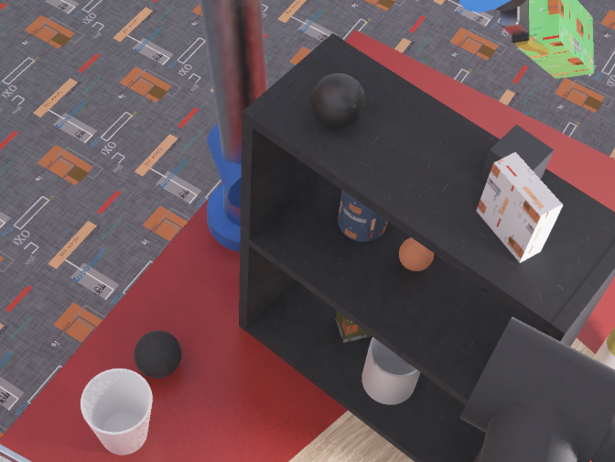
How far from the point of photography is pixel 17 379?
2391 mm

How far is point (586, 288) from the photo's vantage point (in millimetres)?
971

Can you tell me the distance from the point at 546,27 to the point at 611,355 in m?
0.461

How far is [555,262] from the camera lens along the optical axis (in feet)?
3.235

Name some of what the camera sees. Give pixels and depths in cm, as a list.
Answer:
- box (518,206): 94.1 cm
- cup (118,409): 137.2 cm

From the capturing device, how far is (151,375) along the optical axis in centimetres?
138.0

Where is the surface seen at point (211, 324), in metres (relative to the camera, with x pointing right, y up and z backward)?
(-0.140, -0.138, -1.467)

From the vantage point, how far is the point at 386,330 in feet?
3.931

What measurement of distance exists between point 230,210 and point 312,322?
0.209 m

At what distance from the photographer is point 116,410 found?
1.372 m

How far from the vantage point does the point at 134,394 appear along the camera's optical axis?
1340mm

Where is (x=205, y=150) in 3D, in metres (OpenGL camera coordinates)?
(-0.286, 0.224, -2.805)

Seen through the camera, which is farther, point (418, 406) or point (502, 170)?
point (418, 406)

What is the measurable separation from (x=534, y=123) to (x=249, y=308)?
63.7 centimetres

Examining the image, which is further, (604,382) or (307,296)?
(307,296)

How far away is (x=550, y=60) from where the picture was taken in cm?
145.1

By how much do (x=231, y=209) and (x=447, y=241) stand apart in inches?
22.41

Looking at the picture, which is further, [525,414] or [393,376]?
[393,376]
